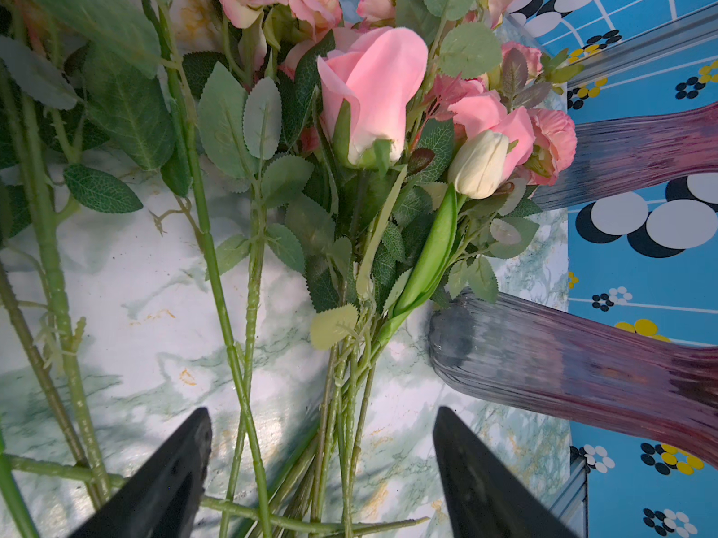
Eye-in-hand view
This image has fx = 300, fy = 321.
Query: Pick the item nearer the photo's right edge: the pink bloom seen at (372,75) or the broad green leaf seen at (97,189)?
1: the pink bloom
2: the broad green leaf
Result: 1
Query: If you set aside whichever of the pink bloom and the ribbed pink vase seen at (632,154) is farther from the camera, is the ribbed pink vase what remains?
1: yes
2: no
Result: 2
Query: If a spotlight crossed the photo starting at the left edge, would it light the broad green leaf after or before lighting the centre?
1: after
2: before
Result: 2
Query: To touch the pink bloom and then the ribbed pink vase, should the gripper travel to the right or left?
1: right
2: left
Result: 1
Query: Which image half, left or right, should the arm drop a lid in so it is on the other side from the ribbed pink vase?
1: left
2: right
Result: 1
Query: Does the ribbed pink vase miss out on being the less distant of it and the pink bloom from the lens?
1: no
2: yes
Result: 2
